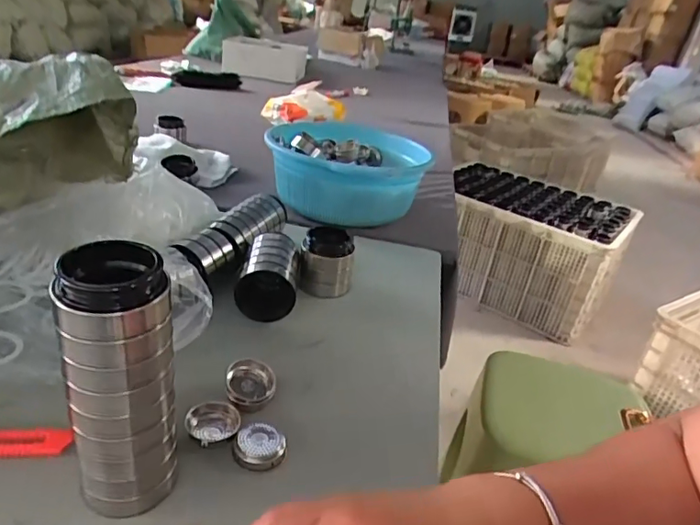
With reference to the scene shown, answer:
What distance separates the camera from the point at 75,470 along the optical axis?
1.268ft

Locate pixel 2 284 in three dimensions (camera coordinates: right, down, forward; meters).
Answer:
(-0.394, 0.025, 0.579)

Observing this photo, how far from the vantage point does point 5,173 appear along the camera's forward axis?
53.3 centimetres

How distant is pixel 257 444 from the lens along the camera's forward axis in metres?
0.433

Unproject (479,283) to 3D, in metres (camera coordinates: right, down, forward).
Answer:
(0.504, 0.080, 2.081)

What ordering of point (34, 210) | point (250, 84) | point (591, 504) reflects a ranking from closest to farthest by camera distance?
point (591, 504) < point (34, 210) < point (250, 84)

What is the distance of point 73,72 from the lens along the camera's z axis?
1.631 ft

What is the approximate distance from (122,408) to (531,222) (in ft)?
5.971

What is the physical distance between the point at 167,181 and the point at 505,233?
154.0 centimetres

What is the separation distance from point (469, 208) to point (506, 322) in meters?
0.465

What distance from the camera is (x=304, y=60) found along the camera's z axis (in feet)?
8.628

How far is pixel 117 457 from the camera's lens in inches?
13.56

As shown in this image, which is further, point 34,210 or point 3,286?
point 3,286

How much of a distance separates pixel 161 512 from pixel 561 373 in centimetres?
78.1

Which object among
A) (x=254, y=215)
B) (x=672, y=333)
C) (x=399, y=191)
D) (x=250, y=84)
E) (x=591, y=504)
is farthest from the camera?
(x=250, y=84)

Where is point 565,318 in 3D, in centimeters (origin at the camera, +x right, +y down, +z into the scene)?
(78.0, 20.1, 194.6)

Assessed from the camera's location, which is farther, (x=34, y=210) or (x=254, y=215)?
(x=254, y=215)

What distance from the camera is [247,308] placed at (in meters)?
0.598

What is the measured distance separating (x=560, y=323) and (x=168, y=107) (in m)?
1.592

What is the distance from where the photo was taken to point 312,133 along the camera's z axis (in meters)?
0.998

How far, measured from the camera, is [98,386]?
1.028ft

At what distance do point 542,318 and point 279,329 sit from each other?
1.583 metres

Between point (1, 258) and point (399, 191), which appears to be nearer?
point (1, 258)
